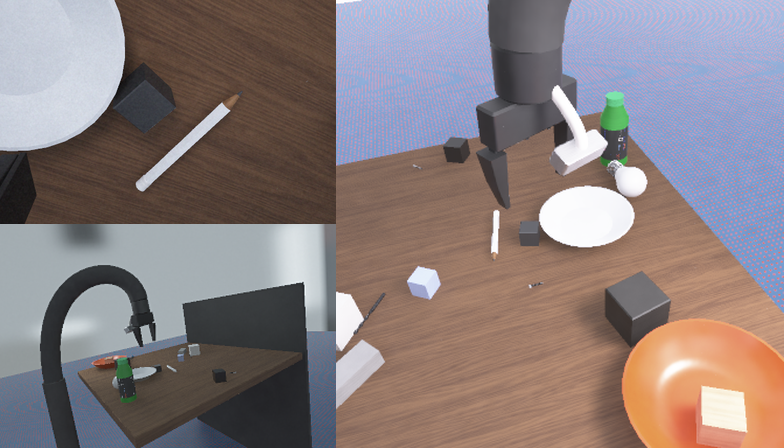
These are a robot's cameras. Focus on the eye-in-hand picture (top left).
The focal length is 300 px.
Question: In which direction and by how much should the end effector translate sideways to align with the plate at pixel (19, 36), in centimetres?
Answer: Just about 9.1cm to the left.

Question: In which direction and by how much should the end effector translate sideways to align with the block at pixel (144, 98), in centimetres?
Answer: Just about 1.6cm to the left.

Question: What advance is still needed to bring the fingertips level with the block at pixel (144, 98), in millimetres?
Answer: Looks like 95mm.

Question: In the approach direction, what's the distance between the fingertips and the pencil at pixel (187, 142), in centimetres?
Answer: Around 11.7cm forward.

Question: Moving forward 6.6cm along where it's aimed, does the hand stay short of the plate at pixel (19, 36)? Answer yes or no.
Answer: yes

